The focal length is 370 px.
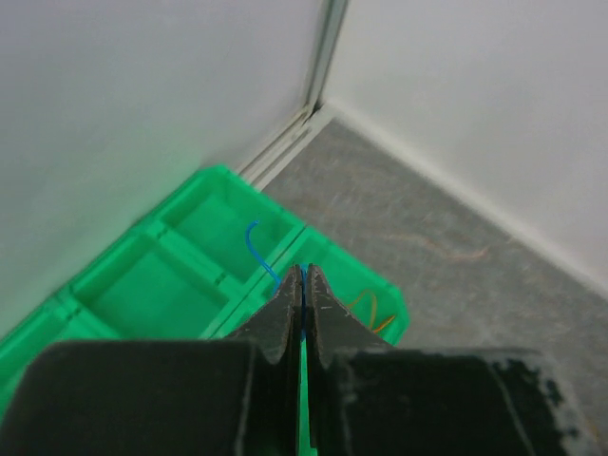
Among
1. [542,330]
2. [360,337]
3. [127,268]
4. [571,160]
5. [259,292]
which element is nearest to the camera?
[360,337]

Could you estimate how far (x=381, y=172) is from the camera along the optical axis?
636 mm

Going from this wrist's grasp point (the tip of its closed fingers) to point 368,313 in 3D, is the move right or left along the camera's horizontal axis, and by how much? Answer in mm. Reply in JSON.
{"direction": "right", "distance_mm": 79}

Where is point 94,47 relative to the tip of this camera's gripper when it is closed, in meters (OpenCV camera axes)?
(-0.161, -0.158, 0.131)

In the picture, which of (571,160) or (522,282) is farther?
(522,282)

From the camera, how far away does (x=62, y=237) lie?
37.7 cm

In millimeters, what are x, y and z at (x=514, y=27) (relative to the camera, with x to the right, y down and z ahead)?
(249, -246, 449)

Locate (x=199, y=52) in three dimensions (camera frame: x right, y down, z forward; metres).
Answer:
(-0.114, -0.181, 0.381)

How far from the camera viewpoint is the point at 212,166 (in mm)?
509

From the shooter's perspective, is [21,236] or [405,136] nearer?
[21,236]

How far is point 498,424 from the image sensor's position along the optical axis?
0.03 meters

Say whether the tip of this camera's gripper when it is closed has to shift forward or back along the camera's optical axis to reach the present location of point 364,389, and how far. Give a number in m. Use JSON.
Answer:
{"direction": "back", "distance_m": 0.118}

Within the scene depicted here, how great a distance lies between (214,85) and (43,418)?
1.496 ft

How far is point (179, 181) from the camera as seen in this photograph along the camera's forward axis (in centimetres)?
50.3

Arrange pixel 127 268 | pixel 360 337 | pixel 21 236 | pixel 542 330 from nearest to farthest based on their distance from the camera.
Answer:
pixel 360 337
pixel 21 236
pixel 127 268
pixel 542 330

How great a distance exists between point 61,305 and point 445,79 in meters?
0.57

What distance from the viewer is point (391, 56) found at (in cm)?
56.7

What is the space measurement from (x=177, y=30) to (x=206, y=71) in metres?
0.07

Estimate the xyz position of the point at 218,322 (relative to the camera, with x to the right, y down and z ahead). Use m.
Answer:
(-0.097, 0.100, 0.396)

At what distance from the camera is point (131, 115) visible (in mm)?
356

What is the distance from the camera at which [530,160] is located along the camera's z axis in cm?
55.0

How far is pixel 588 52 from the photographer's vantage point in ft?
1.39

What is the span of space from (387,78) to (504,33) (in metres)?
0.18

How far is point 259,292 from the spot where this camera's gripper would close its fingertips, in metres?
0.28

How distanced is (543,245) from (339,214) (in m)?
0.36

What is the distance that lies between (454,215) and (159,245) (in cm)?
46.1

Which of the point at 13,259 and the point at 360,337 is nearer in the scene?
the point at 360,337
